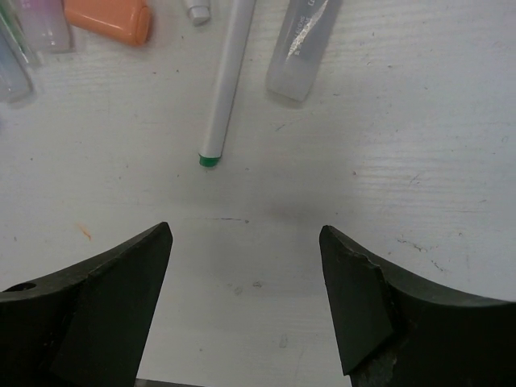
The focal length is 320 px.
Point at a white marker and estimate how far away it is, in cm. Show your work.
Location: (221, 104)
Endpoints: (217, 80), (236, 85)
Span in pixels = sqrt((236 - 217)^2 + (85 - 80)^2) = 20 px
Physical span: about 1.1 cm
Distance = focal length * physical span / span in pixels = 320 * 1.1 / 20 = 17.6 cm
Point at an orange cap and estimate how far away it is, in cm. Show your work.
Location: (122, 20)
Endpoints: (69, 22), (149, 22)
Span in pixels = 149 - 69 = 80 px
Physical span: about 4.3 cm
Distance = focal length * physical span / span in pixels = 320 * 4.3 / 80 = 17.2 cm
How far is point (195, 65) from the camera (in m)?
0.17
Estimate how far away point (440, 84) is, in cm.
15.9
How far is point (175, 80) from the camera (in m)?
0.18
